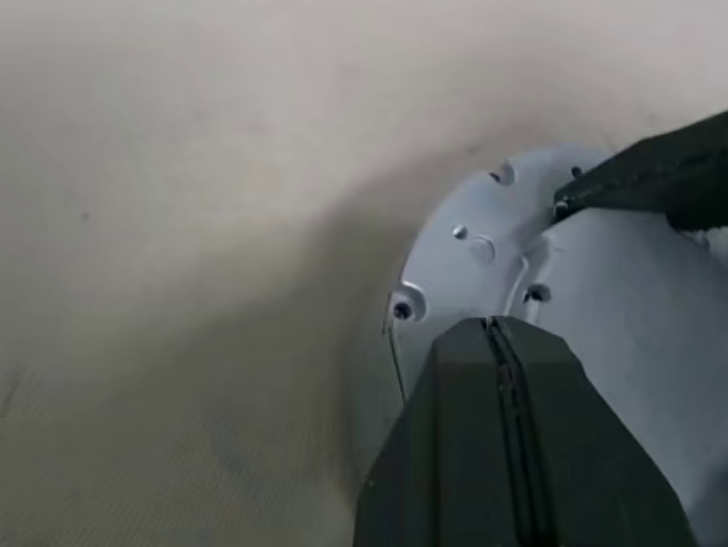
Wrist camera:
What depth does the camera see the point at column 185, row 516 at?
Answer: 11.8 cm
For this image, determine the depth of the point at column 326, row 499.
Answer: 12.7 cm
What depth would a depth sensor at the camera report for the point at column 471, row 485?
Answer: 6.0 cm
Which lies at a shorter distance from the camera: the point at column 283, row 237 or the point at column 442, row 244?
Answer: the point at column 442, row 244
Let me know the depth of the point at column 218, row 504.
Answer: 12.1 cm
